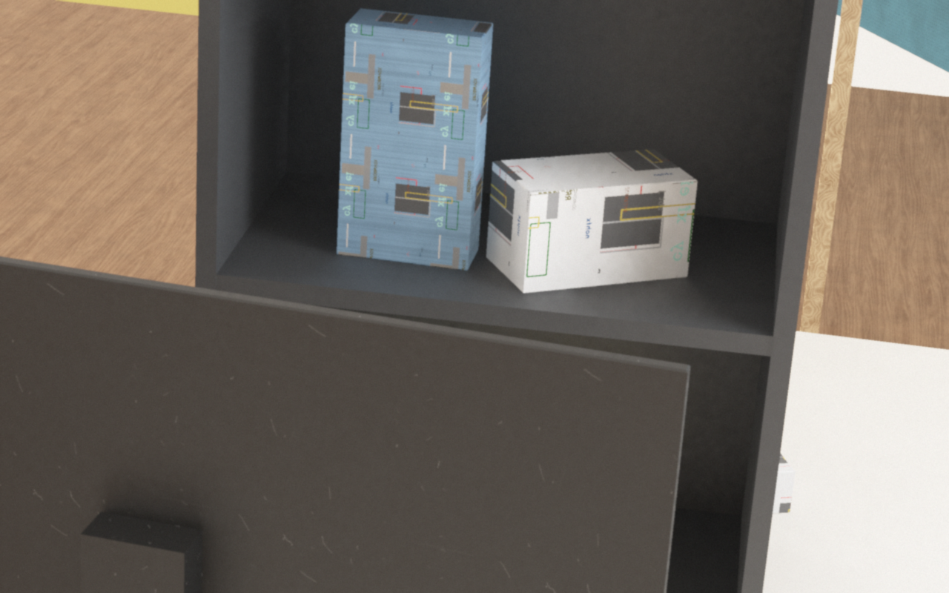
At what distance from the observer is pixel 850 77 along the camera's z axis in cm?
414.6

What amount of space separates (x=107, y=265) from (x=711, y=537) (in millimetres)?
3077

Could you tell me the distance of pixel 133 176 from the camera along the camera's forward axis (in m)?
5.10

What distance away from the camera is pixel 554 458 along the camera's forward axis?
102.9 cm

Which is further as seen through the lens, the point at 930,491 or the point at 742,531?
the point at 930,491

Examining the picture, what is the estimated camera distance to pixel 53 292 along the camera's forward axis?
106.5 centimetres

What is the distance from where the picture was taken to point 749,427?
5.501 feet

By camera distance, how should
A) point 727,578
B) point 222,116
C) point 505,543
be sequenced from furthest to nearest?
point 727,578, point 222,116, point 505,543

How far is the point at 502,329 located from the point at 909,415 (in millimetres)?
452

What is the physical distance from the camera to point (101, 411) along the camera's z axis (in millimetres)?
1083

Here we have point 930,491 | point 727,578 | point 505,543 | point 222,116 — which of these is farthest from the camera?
point 930,491

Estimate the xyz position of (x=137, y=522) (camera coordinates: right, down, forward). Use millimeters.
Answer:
(-170, 114, 1095)

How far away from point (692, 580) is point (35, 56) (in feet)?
15.13

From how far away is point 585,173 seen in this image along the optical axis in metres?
1.47

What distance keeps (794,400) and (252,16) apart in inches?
27.51

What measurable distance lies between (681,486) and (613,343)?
0.431 feet

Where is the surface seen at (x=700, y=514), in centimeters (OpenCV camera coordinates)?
(17.7, 17.1, 170.5)

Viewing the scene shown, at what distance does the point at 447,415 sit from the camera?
103.5 cm

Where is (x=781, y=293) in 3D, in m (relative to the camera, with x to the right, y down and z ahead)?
(0.198, -0.002, 1.403)

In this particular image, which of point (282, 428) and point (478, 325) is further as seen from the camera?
point (478, 325)

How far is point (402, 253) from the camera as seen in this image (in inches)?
58.74

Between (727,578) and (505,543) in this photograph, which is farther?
(727,578)

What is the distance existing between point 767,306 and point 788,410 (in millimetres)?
479
